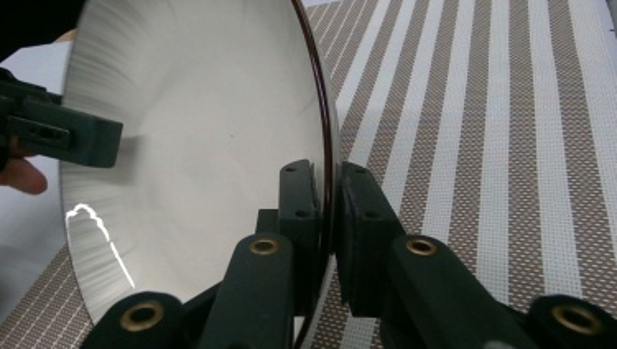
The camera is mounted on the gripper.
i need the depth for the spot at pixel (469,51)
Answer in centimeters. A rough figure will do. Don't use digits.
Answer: Twenty-four centimetres
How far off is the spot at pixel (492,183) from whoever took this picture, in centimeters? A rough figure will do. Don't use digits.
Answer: Seventeen centimetres
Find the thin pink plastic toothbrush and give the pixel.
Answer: Not visible
